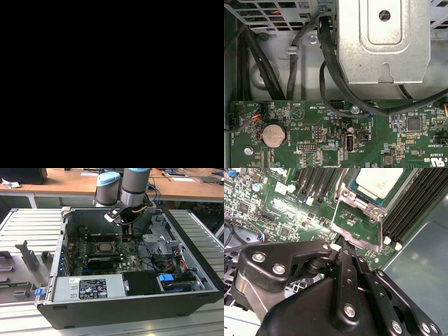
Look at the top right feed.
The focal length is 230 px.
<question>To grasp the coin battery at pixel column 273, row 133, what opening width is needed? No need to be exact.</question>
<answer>Maybe 0.02m.</answer>
